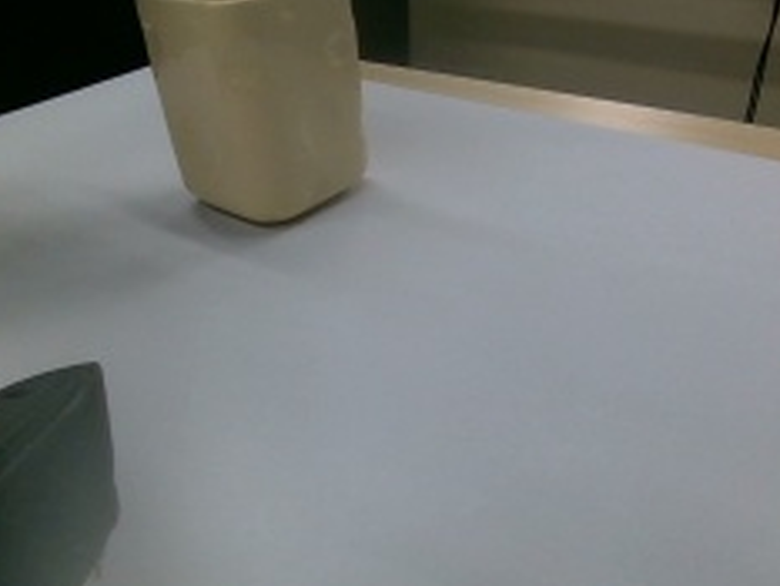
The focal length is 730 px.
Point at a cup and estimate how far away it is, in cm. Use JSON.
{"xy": [249, 31], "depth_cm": 31.1}
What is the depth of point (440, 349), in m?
0.278
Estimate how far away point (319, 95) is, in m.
0.348
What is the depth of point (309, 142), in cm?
35.4
